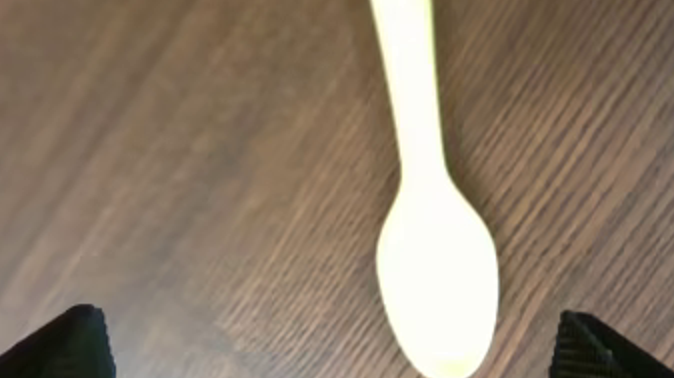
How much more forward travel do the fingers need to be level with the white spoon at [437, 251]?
About 82 mm
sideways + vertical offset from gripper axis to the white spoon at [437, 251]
31 mm to the right and 47 mm down
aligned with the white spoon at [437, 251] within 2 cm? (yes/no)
No
